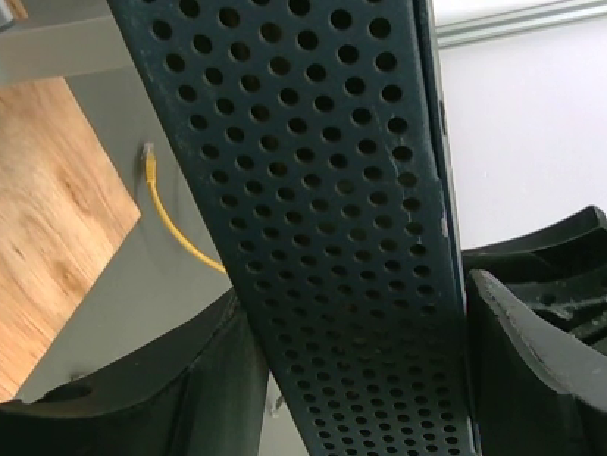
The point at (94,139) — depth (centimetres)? Approx. 49.7 cm
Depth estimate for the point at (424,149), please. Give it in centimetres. Approx. 8.7 cm
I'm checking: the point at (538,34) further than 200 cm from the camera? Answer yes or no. No
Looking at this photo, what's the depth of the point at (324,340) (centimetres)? Approx. 11.8 cm
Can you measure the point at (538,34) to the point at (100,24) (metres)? Approx. 0.791 m
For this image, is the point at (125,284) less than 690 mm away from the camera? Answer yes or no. Yes
